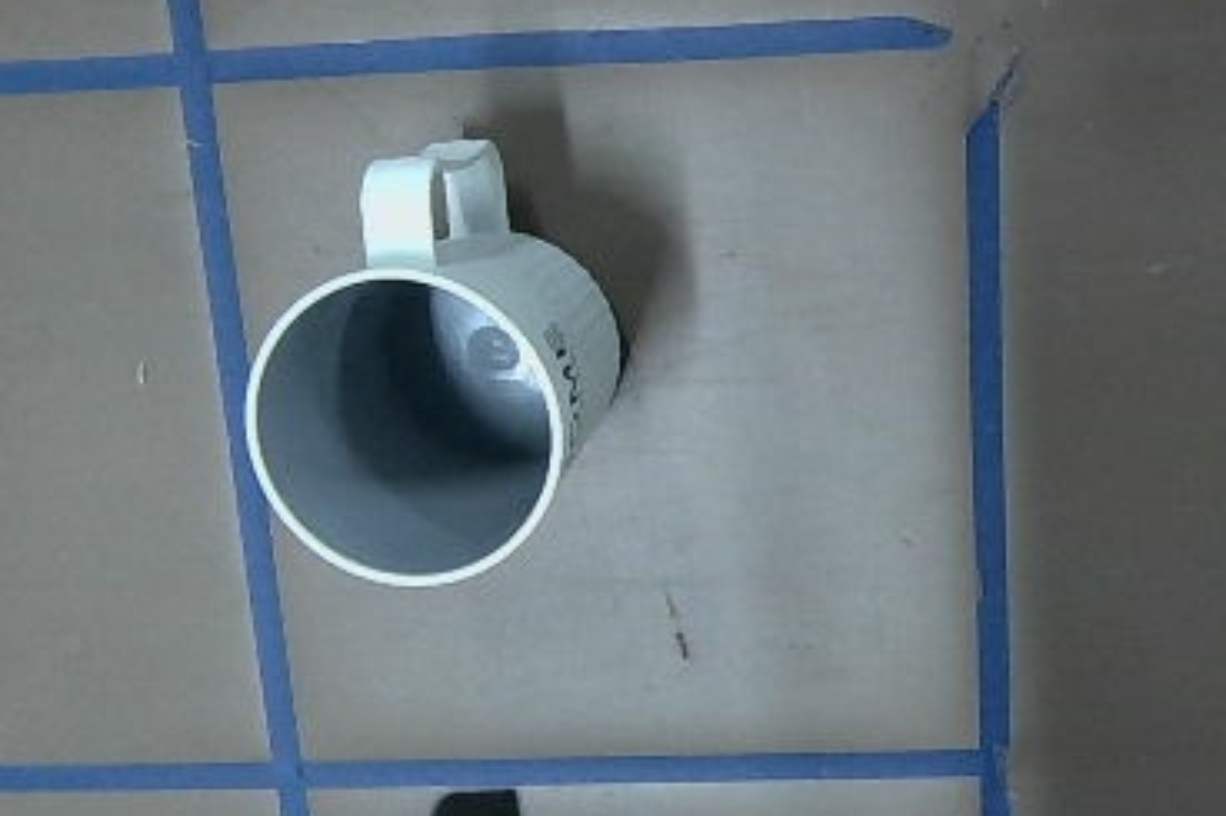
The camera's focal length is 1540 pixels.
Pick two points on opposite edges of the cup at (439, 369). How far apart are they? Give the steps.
True size ≈ 10.9 cm
Edge pixels: (324, 559), (521, 234)
Size in the image = √((521 - 324)² + (559 - 234)²) = 380 px
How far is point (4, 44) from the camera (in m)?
0.475
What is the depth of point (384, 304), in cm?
46.8
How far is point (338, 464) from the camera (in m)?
0.441
